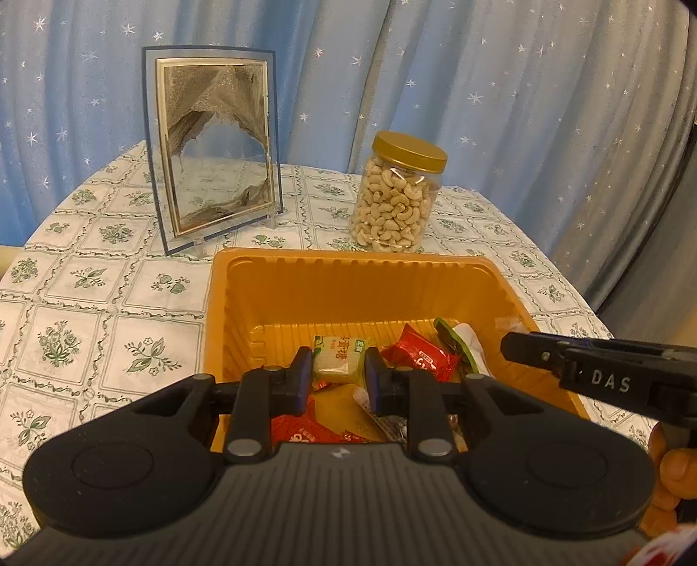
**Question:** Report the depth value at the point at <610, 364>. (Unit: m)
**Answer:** 0.097 m

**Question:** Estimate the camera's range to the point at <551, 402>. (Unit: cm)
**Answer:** 21.6 cm

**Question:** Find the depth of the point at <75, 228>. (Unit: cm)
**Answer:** 31.7 cm

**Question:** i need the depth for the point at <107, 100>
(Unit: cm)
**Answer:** 45.8 cm

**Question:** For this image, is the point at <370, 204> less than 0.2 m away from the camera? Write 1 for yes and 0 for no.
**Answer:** 0

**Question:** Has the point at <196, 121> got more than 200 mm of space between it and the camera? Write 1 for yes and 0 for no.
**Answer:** 1

